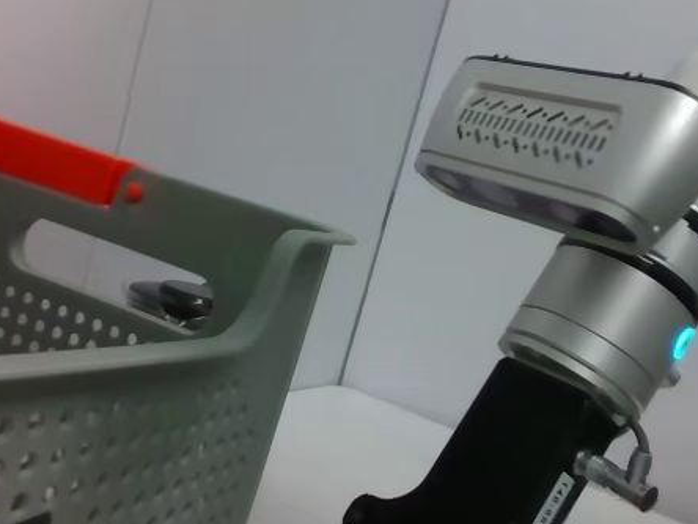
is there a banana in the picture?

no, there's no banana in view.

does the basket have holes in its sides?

yes, its sides are dotted with small holes.

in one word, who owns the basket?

unknown

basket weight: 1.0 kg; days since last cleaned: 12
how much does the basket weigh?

1.0 kg

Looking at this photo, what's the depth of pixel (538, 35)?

34.9 in

